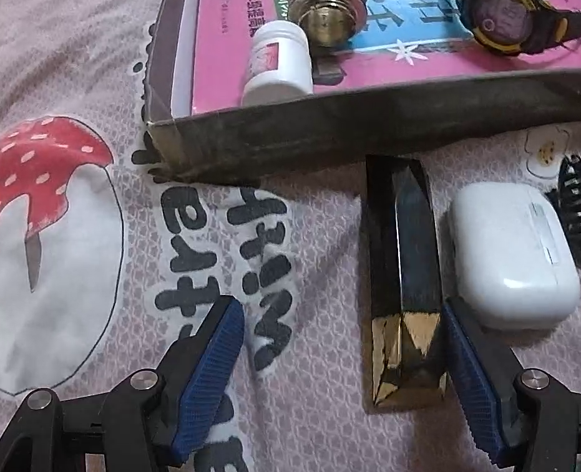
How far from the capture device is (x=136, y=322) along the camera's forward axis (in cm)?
12.0

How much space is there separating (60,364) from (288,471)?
0.284 feet

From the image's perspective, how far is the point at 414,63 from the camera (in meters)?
0.161

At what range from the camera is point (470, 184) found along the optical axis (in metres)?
0.131

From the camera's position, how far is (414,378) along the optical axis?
3.97 inches

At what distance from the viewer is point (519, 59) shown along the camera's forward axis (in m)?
0.158

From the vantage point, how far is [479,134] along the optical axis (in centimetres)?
14.4

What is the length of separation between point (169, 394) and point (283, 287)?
55 millimetres

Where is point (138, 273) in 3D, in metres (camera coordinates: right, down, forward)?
(-0.053, 0.014, 0.126)

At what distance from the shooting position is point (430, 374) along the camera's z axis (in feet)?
0.330

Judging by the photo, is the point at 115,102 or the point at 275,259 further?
the point at 115,102

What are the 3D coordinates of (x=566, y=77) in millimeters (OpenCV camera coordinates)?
(110, -63, 116)

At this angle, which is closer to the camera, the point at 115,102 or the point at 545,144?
the point at 545,144

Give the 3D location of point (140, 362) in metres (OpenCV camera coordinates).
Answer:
(-0.050, 0.041, 0.115)

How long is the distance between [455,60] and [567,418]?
16.3 cm

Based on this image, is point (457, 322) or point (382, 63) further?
point (382, 63)

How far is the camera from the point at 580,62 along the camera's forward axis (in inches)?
6.09

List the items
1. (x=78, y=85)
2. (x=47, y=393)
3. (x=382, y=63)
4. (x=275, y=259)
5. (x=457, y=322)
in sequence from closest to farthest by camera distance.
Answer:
(x=47, y=393) → (x=457, y=322) → (x=275, y=259) → (x=382, y=63) → (x=78, y=85)

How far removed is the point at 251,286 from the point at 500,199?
0.298ft

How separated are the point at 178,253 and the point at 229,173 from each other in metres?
0.036

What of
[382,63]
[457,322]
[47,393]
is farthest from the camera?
[382,63]

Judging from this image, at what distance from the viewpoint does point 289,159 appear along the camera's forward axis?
14.1 centimetres

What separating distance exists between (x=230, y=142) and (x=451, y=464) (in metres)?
0.130
